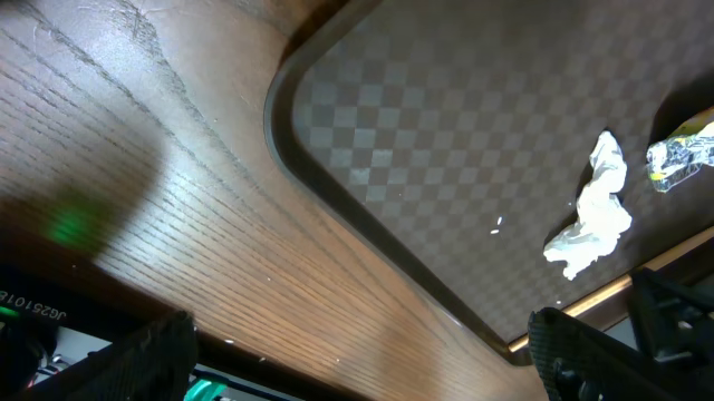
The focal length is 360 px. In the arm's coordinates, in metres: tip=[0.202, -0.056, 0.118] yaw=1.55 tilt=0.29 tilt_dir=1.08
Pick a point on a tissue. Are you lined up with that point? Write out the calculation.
Tissue: at (590, 217)
Going straight down, the gripper lands at: (298, 137)
Error right in the picture ≈ 0.216 m
Error up in the picture ≈ -0.081 m
Picture right, in the arm's axes = (cos(yaw), sin(yaw)) = (cos(1.55), sin(1.55)) = (0.021, 1.000)
Picture up, in the arm's axes = (-sin(yaw), cos(yaw)) = (-1.000, 0.021)
Move = error right · picture right + error up · picture up = 0.216 · (0.021, 1.000) + (-0.081) · (-1.000, 0.021) = (0.086, 0.214) m
Goal = tip + move = (0.202, -0.056) + (0.086, 0.214) = (0.288, 0.158) m
Length of the move = √(0.086² + 0.214²) = 0.231 m
Lined up (within 0.02 m)? 0.231 ≥ 0.02, so no
